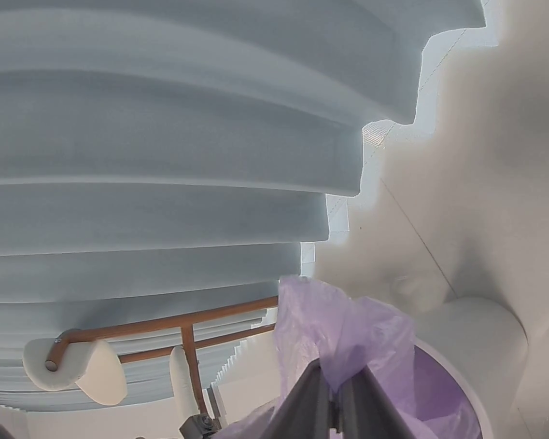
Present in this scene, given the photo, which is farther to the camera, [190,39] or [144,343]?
[144,343]

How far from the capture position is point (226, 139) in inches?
15.40

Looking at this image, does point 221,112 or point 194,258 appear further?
point 194,258

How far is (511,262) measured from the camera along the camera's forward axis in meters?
0.26

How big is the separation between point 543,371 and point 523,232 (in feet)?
0.72

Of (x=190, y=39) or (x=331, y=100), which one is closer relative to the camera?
(x=190, y=39)

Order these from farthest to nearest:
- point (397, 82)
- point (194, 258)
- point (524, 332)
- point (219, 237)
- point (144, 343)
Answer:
point (144, 343) → point (194, 258) → point (219, 237) → point (397, 82) → point (524, 332)

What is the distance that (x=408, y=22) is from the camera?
12.41 inches

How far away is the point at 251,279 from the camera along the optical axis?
0.73 meters

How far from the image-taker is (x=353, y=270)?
22.85 inches

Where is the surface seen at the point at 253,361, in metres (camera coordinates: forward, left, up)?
(1.338, 0.150, -0.805)

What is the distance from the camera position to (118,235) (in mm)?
445

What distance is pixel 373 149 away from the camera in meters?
0.52

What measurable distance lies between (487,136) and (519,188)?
10.0 centimetres

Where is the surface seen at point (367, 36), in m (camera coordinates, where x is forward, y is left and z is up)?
(0.315, -0.127, 0.284)

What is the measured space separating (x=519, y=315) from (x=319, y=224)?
48.2cm

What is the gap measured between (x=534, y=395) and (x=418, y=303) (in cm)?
26.5

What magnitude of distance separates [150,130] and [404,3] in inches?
16.46

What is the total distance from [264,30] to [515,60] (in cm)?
37.7

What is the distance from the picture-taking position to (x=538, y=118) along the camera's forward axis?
21.2 centimetres

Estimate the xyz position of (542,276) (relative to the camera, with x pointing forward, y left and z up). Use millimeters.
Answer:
(211, -361, -78)

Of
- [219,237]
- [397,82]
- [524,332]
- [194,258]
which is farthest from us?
[194,258]

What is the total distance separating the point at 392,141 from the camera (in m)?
0.47
